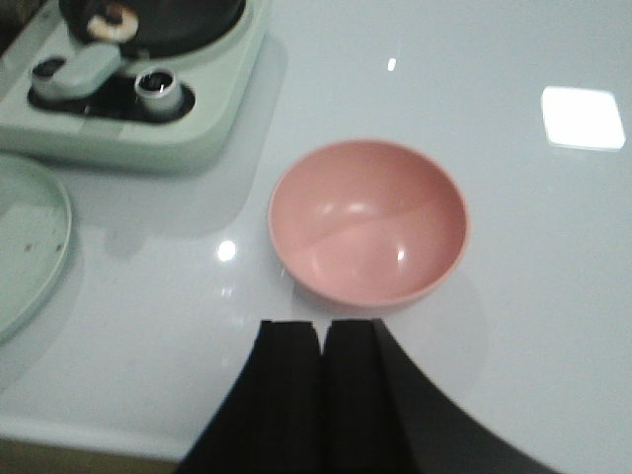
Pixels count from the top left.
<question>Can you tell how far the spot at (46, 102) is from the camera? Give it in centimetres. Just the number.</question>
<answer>38.4</answer>
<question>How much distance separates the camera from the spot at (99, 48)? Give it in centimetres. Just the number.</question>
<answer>37.3</answer>
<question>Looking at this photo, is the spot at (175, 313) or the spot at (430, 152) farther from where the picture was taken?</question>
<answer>spot at (430, 152)</answer>
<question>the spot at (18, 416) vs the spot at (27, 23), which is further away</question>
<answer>spot at (27, 23)</answer>
